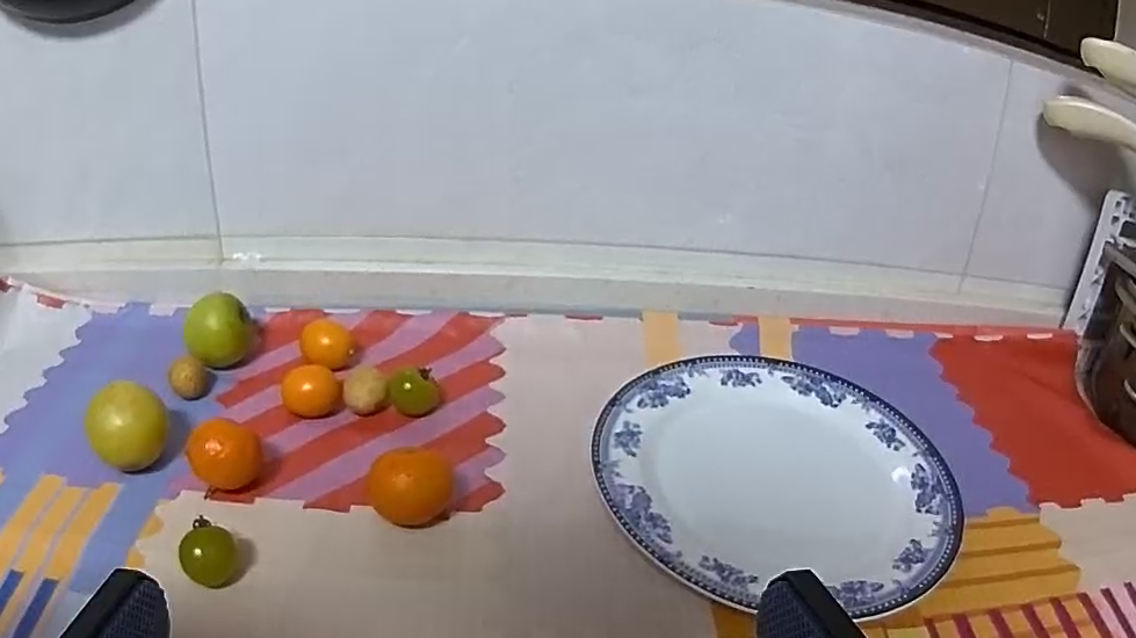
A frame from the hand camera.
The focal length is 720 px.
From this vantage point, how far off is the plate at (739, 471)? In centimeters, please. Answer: About 36.9 cm.
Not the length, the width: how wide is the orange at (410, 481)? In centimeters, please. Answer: Best guess: 4.1 cm.
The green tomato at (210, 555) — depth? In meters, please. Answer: Depth: 0.298 m.
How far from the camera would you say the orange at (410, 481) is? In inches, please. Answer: I'd say 13.0 in.
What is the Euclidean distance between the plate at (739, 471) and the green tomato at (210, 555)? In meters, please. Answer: approx 0.275 m
